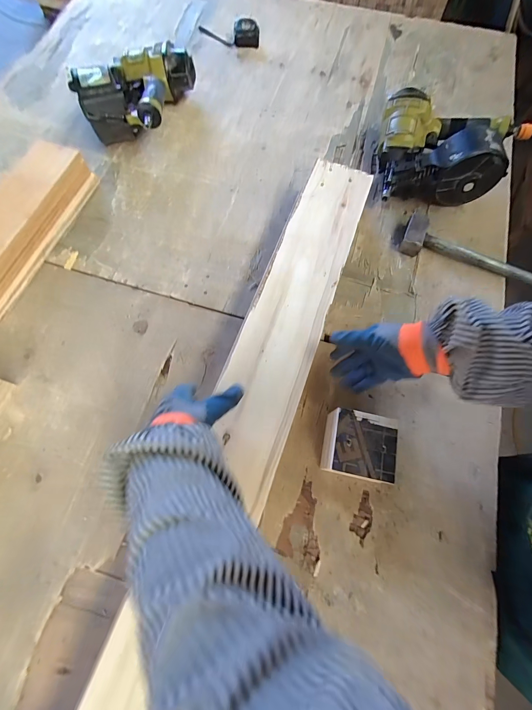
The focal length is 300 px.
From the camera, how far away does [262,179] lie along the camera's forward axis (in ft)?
2.276

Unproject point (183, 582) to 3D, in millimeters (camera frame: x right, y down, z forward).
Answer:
(-51, 139, 182)

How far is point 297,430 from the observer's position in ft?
1.642

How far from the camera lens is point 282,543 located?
0.444 m

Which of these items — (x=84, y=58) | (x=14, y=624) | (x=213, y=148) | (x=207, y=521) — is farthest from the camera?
(x=84, y=58)

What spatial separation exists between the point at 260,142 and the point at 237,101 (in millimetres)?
171

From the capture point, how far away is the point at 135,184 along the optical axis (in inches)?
26.26

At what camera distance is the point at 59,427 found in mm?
485

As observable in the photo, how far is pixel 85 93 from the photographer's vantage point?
1.946 ft

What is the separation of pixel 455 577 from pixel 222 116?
1.074 m

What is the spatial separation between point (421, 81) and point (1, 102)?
1091mm

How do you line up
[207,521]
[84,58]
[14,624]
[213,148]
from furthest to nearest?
[84,58] → [213,148] → [14,624] → [207,521]

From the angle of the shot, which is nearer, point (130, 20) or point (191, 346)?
point (191, 346)

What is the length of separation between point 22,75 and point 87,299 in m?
0.714

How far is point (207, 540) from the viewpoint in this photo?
0.206m

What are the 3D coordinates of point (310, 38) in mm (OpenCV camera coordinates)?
(134, -953, 895)

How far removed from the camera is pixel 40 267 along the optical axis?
1.890 feet

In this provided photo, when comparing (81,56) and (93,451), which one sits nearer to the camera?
(93,451)

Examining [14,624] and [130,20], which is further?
[130,20]

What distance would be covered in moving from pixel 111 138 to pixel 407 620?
3.447 feet

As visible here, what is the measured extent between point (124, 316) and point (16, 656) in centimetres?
49.4

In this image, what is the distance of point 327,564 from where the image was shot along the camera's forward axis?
439 mm

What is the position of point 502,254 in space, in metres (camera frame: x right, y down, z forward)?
(0.523, -0.223, 0.657)
